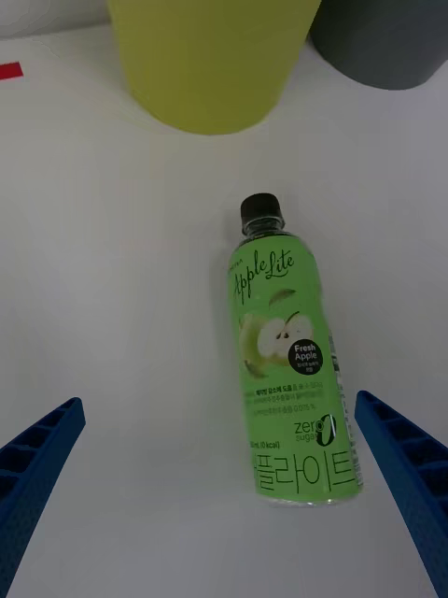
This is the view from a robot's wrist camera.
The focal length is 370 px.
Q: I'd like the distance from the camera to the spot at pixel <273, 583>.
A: 232 mm.
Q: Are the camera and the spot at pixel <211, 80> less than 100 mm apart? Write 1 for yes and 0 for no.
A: 0
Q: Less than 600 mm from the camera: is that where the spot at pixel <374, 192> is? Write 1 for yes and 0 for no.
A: 1
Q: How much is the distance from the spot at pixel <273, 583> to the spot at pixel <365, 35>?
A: 462 mm.
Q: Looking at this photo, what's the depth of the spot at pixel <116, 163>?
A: 319 mm.
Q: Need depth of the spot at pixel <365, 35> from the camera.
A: 348 mm.
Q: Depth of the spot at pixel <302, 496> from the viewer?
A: 196 mm.
